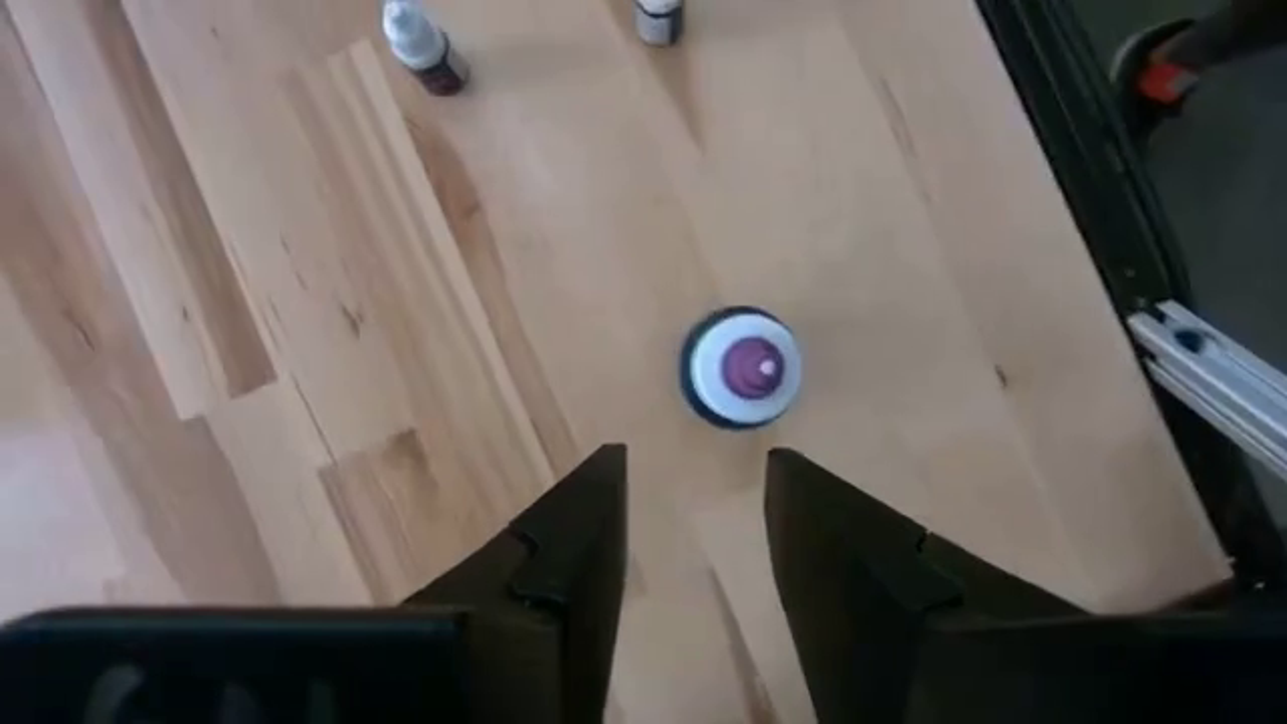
Input: For an observer opposite the camera and looking at it, does the purple cap near (753, 363) appear to the right of the white cap near (417, 43)?
Output: no
Input: If the purple cap near (753, 363) had been mistakenly moved to exactly where the white cap near (417, 43) is, which way would it need to go back in the image, left or right?
Output: right
